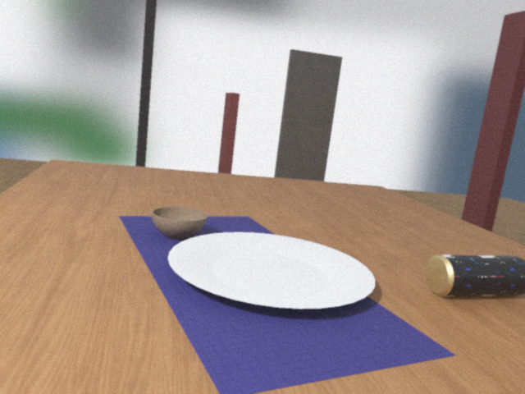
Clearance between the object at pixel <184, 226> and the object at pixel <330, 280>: 1.8 centimeters
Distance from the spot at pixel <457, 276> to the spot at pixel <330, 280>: 15.5 centimeters
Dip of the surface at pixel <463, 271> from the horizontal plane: 56 degrees
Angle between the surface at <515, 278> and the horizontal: 76 degrees
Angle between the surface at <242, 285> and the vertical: 89 degrees
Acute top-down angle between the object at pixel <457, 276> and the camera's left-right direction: 17 degrees
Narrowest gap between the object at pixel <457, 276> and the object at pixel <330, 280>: 7.6 centimeters
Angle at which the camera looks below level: 11 degrees
